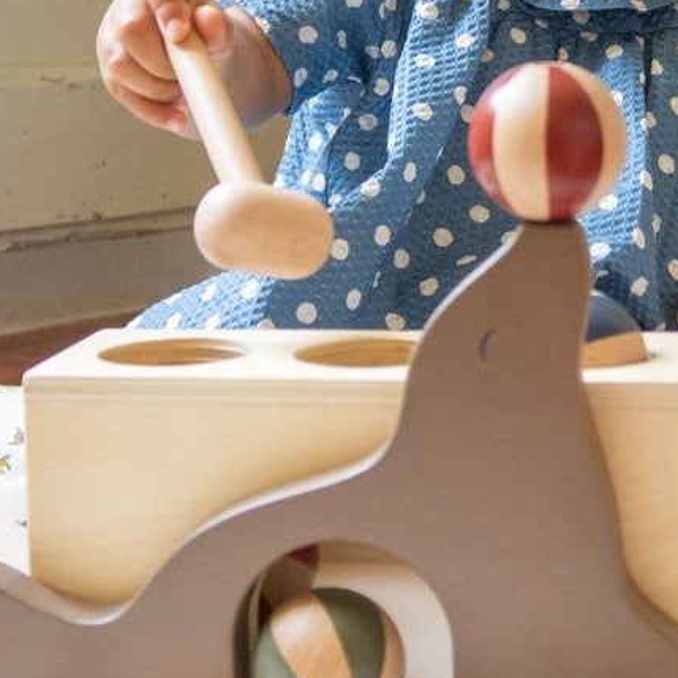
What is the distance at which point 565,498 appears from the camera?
45cm

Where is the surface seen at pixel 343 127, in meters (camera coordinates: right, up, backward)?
(0.00, 0.10, -0.85)

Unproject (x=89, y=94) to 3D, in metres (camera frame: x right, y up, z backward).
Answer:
(-0.19, 0.19, -1.37)

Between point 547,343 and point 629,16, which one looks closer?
point 547,343

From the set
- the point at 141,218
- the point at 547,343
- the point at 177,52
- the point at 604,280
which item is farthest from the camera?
the point at 141,218

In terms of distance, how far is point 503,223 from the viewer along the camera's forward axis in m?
0.82

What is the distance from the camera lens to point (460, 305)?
439 mm

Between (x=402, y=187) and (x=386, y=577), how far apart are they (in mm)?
308

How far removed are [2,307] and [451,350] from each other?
3.13ft

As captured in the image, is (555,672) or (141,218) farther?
(141,218)

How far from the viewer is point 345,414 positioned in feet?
1.56

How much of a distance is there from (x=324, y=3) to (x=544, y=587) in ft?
1.37

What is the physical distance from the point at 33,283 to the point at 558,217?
99cm

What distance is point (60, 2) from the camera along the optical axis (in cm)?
129

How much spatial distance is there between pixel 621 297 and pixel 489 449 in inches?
13.6

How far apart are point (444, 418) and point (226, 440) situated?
0.07m

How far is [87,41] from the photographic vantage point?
132 centimetres

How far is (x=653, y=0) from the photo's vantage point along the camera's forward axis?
2.71 feet

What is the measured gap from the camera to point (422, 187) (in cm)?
81

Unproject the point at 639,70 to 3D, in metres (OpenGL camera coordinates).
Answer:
(0.14, 0.13, -0.83)

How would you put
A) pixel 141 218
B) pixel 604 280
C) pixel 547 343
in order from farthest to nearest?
pixel 141 218 → pixel 604 280 → pixel 547 343

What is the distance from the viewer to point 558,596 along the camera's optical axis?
46cm

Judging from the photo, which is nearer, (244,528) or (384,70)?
(244,528)
